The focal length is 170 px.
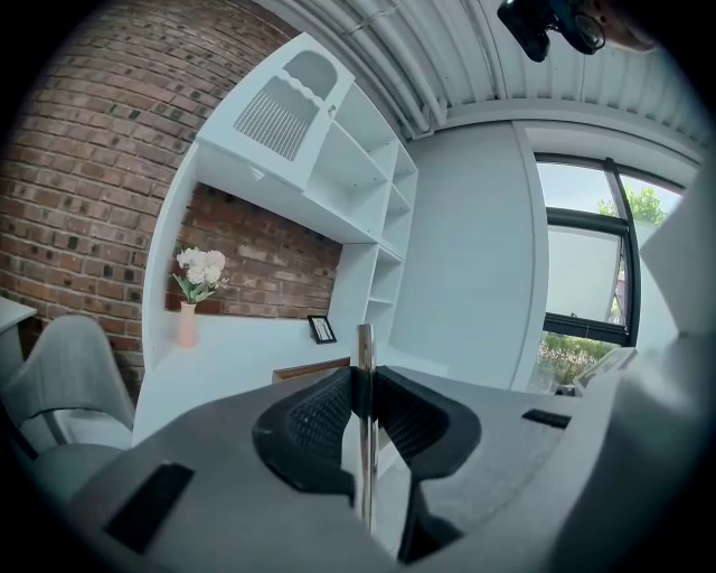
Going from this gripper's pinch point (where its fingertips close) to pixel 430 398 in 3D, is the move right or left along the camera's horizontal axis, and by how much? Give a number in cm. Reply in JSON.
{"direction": "right", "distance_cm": 2.1}

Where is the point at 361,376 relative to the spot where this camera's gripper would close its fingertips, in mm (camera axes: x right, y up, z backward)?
(-7, -1, 17)

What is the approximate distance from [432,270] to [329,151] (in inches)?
34.11

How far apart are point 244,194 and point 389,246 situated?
2.182 ft

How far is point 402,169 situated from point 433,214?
398 millimetres

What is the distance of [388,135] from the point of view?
2.489ft

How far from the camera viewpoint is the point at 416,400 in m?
0.06

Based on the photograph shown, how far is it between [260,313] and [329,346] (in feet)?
1.13

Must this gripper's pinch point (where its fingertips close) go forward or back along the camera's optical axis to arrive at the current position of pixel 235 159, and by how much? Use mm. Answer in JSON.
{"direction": "forward", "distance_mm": 173}

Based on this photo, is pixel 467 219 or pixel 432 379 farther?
pixel 467 219

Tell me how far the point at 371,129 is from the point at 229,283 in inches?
40.78

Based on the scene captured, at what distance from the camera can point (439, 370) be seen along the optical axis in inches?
28.32

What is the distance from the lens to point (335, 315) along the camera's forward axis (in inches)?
33.26

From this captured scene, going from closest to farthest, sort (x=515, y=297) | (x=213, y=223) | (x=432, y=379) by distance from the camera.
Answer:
(x=432, y=379) → (x=213, y=223) → (x=515, y=297)

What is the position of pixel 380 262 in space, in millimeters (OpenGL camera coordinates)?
(133, 145, -1040)

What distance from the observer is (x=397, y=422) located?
7.3 cm

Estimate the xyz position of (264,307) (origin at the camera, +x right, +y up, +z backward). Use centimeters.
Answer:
(-42.3, -9.6, -69.2)

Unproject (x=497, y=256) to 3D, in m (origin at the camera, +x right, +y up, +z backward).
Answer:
(0.856, 0.180, -0.875)

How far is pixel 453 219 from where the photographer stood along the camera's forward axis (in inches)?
42.04

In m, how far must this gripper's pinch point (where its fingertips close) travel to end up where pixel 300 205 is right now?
0.55

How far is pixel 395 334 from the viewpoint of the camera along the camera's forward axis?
1.00 meters

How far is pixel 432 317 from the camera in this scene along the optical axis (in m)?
0.96

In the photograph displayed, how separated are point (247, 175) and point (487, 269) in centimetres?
123.0

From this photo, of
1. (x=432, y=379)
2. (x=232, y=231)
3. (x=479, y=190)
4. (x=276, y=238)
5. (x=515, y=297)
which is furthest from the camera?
(x=479, y=190)

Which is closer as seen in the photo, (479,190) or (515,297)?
(515,297)

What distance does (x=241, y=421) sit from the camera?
1.59 inches

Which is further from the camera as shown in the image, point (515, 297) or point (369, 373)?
point (515, 297)
